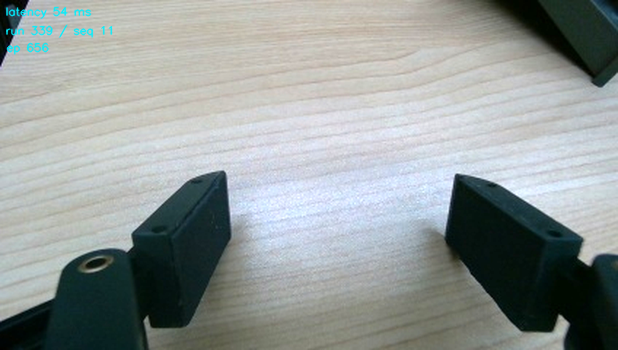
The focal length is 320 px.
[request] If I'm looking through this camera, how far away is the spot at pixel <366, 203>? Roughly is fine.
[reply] 114mm
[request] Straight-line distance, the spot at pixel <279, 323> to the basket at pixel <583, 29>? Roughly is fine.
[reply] 173mm
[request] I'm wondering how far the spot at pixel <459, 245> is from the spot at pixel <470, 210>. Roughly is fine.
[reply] 14mm
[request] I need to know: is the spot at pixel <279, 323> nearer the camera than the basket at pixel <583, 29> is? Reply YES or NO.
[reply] YES
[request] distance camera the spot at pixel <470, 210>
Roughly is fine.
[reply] 83mm
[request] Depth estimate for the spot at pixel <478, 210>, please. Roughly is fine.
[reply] 79mm
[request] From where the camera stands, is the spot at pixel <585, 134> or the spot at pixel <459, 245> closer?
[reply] the spot at pixel <459, 245>
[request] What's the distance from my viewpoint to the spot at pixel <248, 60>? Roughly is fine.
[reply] 148mm
